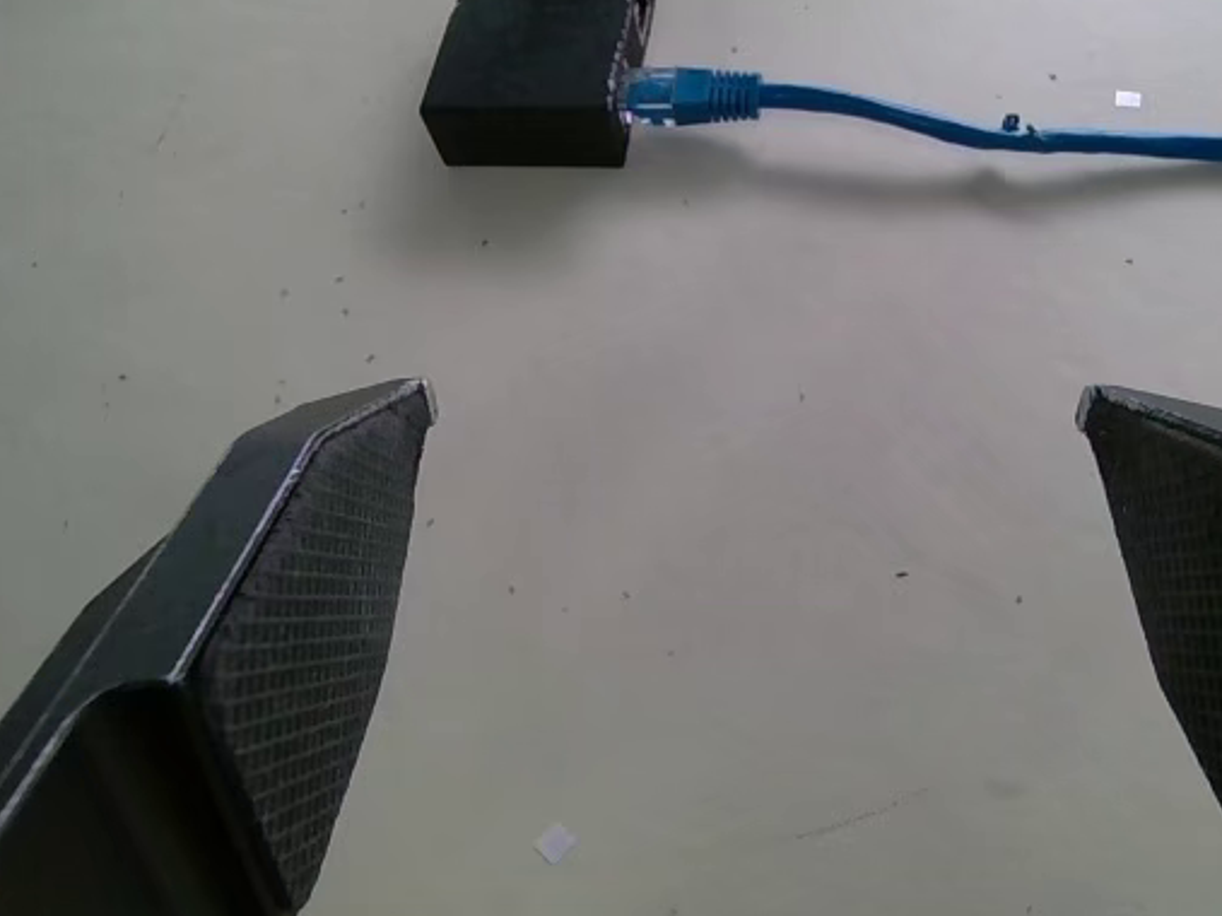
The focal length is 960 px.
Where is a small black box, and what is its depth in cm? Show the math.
Location: (548, 20)
Edges: (437, 55), (642, 55)
Size in the image = 642 - 437 = 205 px
Physical size ~ 4.8 cm
Distance from the camera = focal length * physical size / size in the image = 960 * 4.8 / 205 = 22.5 cm
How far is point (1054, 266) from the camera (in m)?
0.192
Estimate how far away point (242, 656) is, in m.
0.061
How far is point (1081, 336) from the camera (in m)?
0.184
